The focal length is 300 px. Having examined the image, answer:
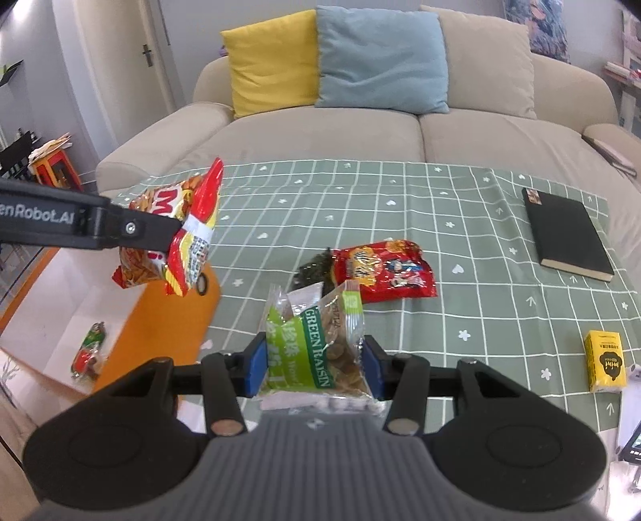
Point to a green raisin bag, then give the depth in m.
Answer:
(320, 345), 0.136 m

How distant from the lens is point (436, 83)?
0.751 m

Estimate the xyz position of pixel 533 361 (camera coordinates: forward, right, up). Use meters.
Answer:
(0.248, 0.231, -0.096)

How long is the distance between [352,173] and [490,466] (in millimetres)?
585

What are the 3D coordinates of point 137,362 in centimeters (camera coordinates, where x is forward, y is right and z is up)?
(21.5, -15.2, -7.8)

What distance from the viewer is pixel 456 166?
55.3 centimetres

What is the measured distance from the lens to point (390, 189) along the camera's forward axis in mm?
513

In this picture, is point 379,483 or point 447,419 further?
point 447,419

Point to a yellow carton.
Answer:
(605, 361)

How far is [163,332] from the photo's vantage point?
257 millimetres

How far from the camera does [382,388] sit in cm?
9.1

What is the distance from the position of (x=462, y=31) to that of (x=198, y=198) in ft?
3.625

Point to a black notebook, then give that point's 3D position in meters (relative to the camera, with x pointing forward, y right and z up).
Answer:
(568, 237), at (0.348, 0.399, 0.054)

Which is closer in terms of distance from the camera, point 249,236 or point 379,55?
point 249,236

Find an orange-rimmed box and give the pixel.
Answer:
[120,313]

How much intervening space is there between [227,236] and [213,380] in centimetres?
42.5

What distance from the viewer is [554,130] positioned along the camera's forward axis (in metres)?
0.677

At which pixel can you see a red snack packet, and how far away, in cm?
(384, 270), 33.9 cm

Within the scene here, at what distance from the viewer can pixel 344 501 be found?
1.45 inches

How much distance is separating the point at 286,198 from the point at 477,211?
335 millimetres

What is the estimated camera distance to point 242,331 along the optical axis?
0.337m

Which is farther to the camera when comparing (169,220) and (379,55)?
(379,55)
